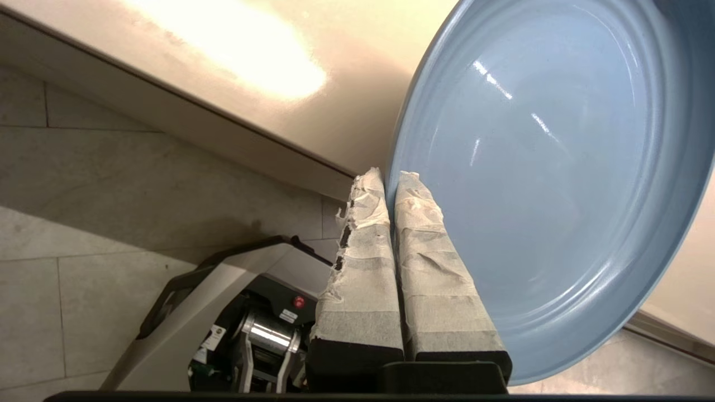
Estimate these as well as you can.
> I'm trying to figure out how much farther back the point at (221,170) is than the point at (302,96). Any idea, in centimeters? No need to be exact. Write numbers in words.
Eighty-three centimetres
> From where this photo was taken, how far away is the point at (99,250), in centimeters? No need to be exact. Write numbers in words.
Ninety-six centimetres
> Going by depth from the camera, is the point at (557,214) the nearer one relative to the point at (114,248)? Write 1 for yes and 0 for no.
1
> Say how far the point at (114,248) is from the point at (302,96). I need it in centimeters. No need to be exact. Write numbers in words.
Ninety-nine centimetres
